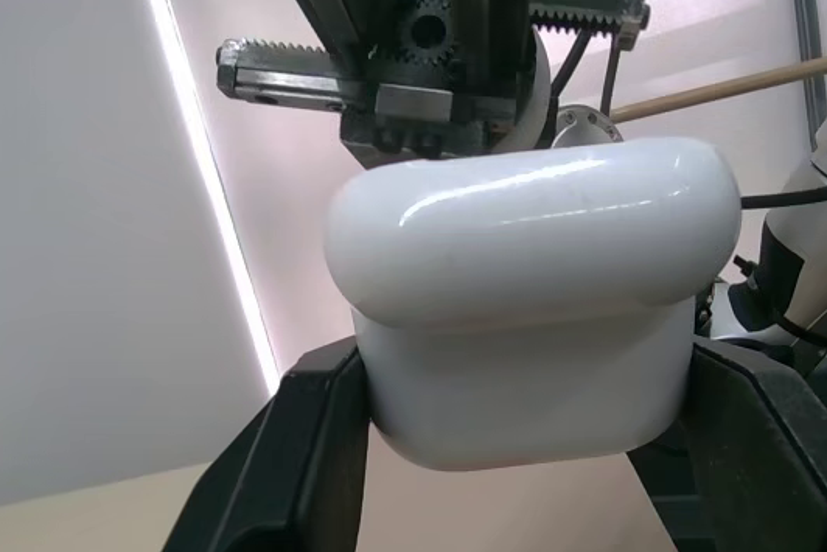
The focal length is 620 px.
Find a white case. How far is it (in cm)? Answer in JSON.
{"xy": [529, 311], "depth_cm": 7.5}
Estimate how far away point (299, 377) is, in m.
0.079
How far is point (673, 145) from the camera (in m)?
0.073
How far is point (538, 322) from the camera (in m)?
0.078
